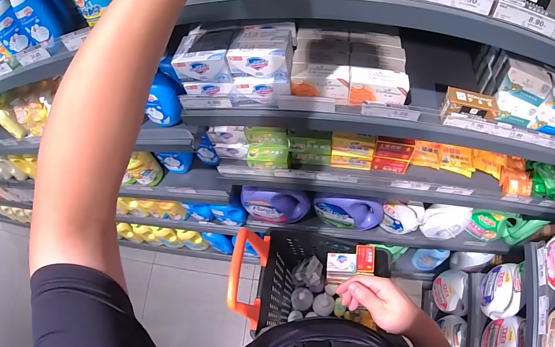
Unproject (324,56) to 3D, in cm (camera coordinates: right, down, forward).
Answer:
(8.1, -21.0, 54.4)

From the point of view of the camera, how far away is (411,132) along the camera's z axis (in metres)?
0.647

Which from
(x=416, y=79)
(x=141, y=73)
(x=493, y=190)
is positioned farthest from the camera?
(x=493, y=190)

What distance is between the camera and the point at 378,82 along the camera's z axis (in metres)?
0.506

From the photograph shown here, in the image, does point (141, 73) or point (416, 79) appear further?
point (416, 79)

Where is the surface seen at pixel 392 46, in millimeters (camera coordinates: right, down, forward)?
(213, -248, 553)

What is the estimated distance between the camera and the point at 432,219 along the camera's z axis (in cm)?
98.6

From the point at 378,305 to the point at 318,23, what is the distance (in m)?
0.514

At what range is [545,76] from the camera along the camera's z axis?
0.418 m

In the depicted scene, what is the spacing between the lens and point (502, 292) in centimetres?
81.3

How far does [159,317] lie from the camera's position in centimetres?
152.9

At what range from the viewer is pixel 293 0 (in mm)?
359

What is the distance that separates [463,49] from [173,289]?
5.447ft

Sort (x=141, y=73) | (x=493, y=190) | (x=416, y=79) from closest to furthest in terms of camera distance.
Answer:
(x=141, y=73) < (x=416, y=79) < (x=493, y=190)

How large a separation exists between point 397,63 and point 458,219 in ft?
2.220

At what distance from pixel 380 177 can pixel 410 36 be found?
1.148ft

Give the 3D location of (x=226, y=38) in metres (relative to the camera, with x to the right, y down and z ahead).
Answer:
(-0.088, -0.236, 0.518)

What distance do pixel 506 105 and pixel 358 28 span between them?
324mm

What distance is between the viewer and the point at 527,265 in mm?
660

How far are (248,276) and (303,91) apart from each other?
1202 millimetres

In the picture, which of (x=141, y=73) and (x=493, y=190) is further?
(x=493, y=190)

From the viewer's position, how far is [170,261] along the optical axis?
167.8 centimetres
